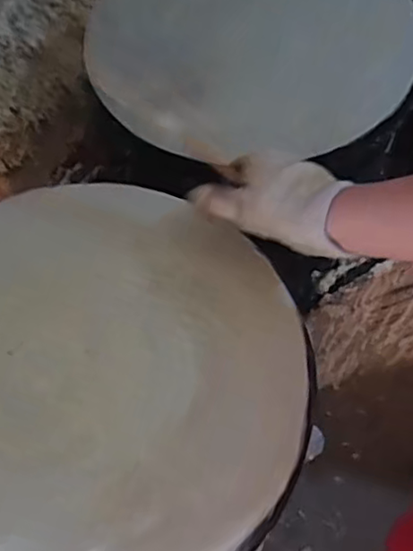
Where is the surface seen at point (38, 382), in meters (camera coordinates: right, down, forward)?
(-0.139, 0.090, 0.543)

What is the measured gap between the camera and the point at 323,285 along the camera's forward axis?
26.96 inches

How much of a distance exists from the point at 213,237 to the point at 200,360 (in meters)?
0.126

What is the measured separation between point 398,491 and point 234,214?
104.1cm

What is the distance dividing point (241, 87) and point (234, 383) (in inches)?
13.27

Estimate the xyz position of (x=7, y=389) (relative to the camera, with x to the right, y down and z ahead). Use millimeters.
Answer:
(-163, 95, 539)

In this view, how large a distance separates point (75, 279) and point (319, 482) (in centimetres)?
94.8

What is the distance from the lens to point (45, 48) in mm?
895

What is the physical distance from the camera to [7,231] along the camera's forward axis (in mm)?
600

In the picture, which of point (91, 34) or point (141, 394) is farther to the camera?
point (91, 34)

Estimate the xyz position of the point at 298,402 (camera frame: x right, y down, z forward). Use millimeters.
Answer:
(78, 106, 515)

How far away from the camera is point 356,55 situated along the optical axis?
28.19 inches

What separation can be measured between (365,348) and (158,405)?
2.396ft

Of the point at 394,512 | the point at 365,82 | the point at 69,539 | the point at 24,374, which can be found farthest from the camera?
the point at 394,512

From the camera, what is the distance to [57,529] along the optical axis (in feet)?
1.614

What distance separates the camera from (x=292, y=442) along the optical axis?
0.502 metres

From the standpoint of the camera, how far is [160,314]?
56.9 centimetres

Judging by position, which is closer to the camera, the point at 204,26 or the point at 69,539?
the point at 69,539

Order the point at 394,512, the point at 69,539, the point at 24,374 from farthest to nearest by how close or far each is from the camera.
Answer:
the point at 394,512, the point at 24,374, the point at 69,539

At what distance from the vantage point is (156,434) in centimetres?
51.6

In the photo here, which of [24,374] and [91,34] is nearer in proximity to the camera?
[24,374]

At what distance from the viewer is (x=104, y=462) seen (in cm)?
50.9

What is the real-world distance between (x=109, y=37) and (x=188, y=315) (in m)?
0.344
